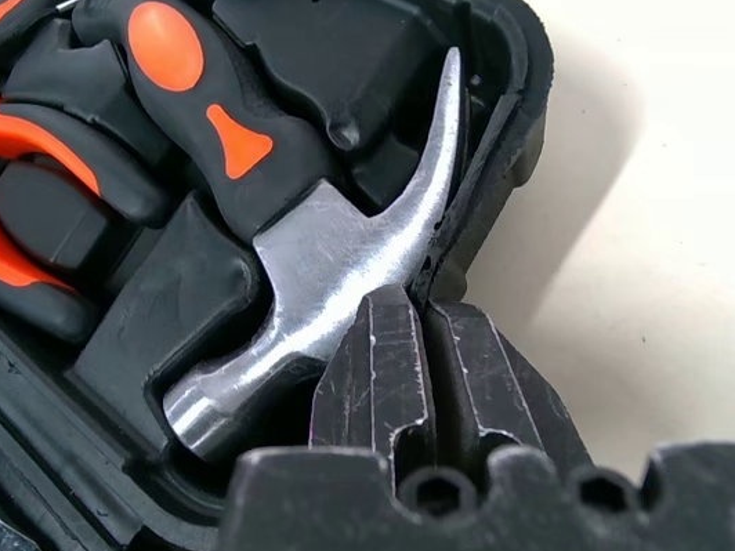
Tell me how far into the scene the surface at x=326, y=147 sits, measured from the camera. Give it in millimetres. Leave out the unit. 131
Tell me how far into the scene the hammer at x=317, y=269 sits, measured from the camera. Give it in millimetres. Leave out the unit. 114
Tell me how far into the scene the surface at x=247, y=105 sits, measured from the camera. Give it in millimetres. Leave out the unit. 137
